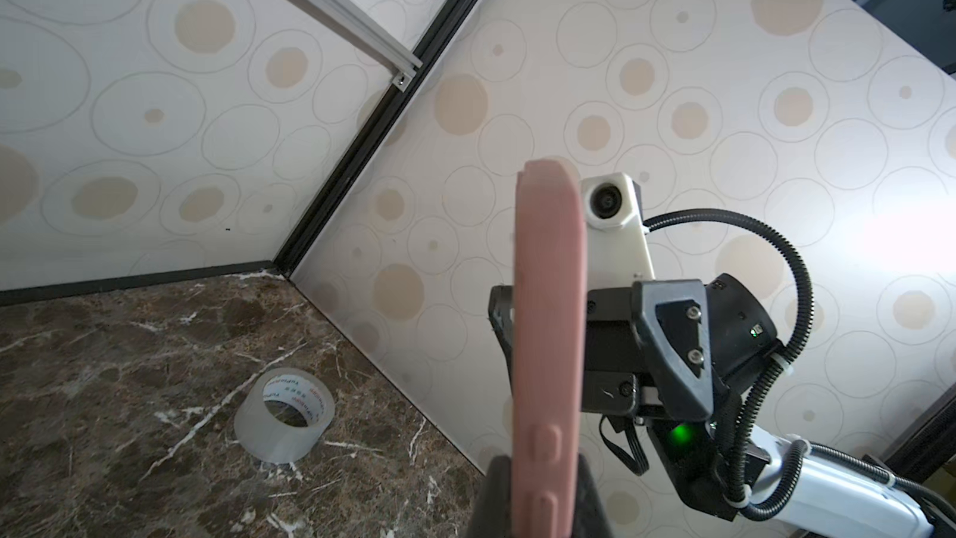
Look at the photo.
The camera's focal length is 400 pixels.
Input: To push the tape roll off the nearer of the photo's left and right edges, which side of it do I poke, right or left?
Output: Right.
Input: Swinging the camera left or right: which one points it more at the tape roll?
Output: Left.
